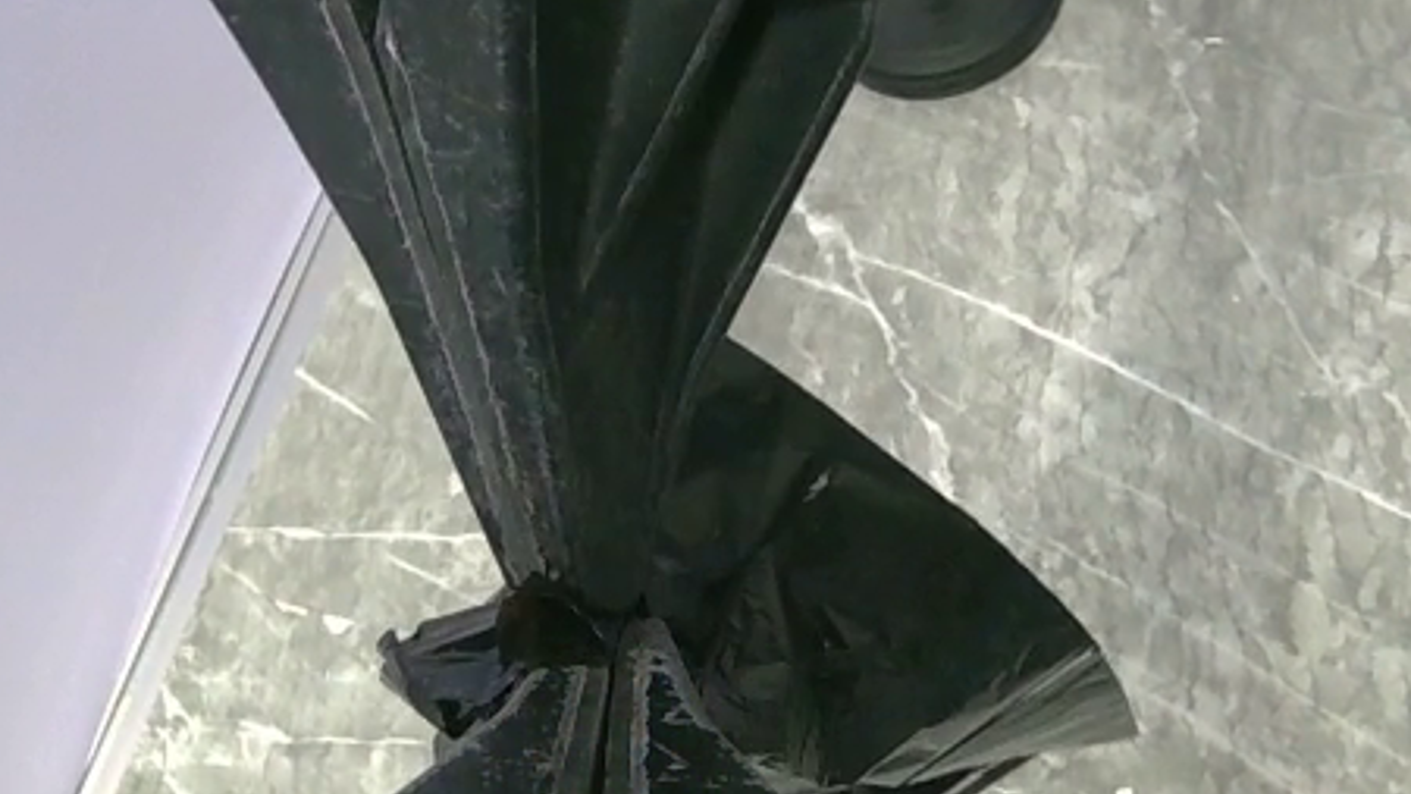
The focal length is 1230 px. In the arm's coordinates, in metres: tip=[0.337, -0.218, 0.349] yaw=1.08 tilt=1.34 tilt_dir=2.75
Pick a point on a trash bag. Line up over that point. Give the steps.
Trash bag: pixel (882, 635)
Where the gripper would land: (624, 646)
Error right in the picture ≈ 0.023 m
Error up in the picture ≈ 0.011 m
Picture right, in the arm's axes = (cos(yaw), sin(yaw)) = (cos(1.08), sin(1.08)) = (0.471, 0.882)
Picture up, in the arm's axes = (-sin(yaw), cos(yaw)) = (-0.882, 0.471)
Move = error right · picture right + error up · picture up = 0.023 · (0.471, 0.882) + 0.011 · (-0.882, 0.471) = (0.001, 0.025) m
Target = tip + move = (0.337, -0.218) + (0.001, 0.025) = (0.338, -0.193) m
Distance to move = √(0.001² + 0.025²) = 0.025 m
Already lined up (within 0.02 m)? 0.025 ≥ 0.02, so no
